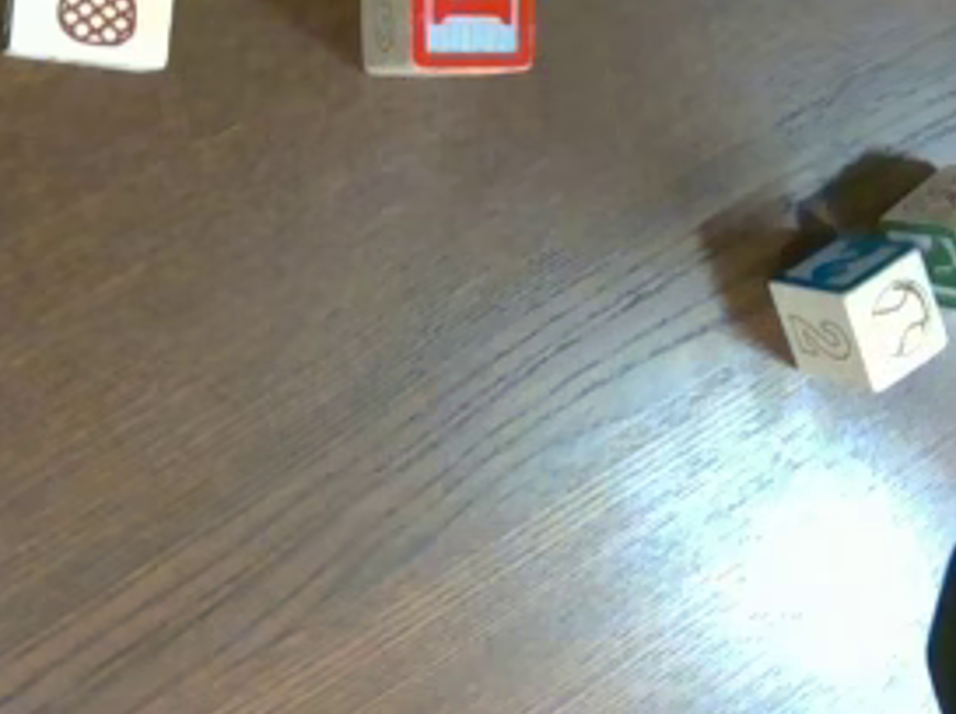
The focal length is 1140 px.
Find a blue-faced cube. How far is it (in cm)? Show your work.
Position in the image: (859, 313)
Edges: (835, 241), (885, 391)
Apparent size = sqrt((885 - 835)^2 + (391 - 241)^2) = 158 px
True size ≈ 4.2 cm
Depth = focal length * true size / apparent size = 1140 * 4.2 / 158 = 30.3 cm
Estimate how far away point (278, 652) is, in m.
0.276
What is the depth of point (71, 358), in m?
0.255
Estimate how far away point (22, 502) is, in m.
0.253
